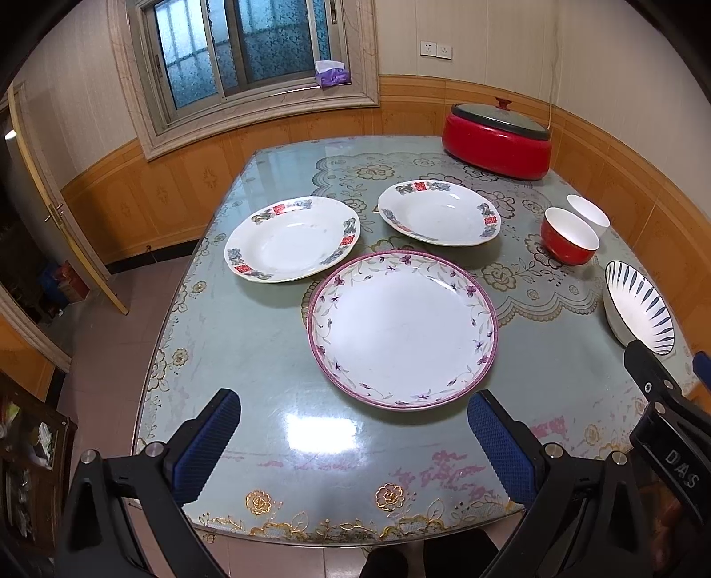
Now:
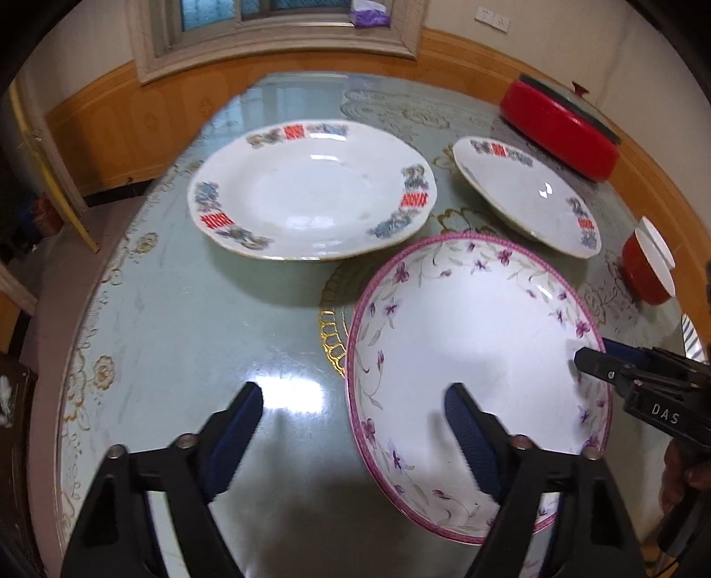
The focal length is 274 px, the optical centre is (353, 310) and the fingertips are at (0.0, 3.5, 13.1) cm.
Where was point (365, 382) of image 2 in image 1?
[320, 331]
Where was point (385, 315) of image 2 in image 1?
[331, 302]
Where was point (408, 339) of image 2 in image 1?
[345, 312]
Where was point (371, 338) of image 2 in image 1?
[323, 312]
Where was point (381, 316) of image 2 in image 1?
[328, 302]
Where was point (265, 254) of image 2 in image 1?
[270, 281]
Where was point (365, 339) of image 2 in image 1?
[319, 312]
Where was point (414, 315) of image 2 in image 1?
[350, 300]
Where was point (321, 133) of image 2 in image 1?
[296, 207]
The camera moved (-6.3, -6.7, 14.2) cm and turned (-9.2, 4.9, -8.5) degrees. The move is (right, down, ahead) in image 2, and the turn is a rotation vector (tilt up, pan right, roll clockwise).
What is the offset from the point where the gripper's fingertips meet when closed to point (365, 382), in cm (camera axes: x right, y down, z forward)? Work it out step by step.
In image 1: (320, 331)
Lens distortion: small
Corrected for the turn = (320, 331) rotated by (9.2, -4.9, 8.5) degrees = (296, 280)
Disparity in y = 280 − 382 = -102 px
Pixels from centre = 280 − 310 = -30 px
Depth = (focal length × move down − pixels from centre × move ahead) / disparity = (274 × (-6.7) − (-30) × 14.2) / (-102) = (-1835.8 − (-426)) / (-102) = -1409.8 / (-102) = 13.8 cm
Right of the camera = (x − centre x) × depth / focal length = (365 − 353) × 13.8 / 274 = 0.6 cm
Down from the camera = (y − centre y) × depth / focal length = (382 − 310) × 13.8 / 274 = 3.6 cm
From the fingertips = (right, down, depth) − fingertips = (0.6, 3.6, 13.8) − (0.0, 3.5, 13.1) = (0.6, 0.1, 0.7) cm
If I closed now, would that point be between the fingertips? maybe
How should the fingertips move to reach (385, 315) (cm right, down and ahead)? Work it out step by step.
In image 1: (331, 302)
Lens distortion: small
Corrected for the turn = (331, 302) rotated by (9.2, -4.9, 8.5) degrees = (311, 252)
Disparity in x = 311 − 385 = -74 px
Pixels from centre = 311 − 353 = -42 px
Depth = (focal length × move right − pixels from centre × move ahead) / disparity = (274 × (-6.3) − (-42) × 14.2) / (-74) = (-1726.2 − (-596.4)) / (-74) = -1129.8 / (-74) = 15.3 cm
Right of the camera = (x − centre x) × depth / focal length = (385 − 353) × 15.3 / 274 = 1.8 cm
Down from the camera = (y − centre y) × depth / focal length = (315 − 310) × 15.3 / 274 = 0.3 cm
From the fingertips = (right, down, depth) − fingertips = (1.8, 0.3, 15.3) − (0.0, 3.5, 13.1) = (1.8, -3.2, 2.2) cm
If I closed now, would that point be between the fingertips? no
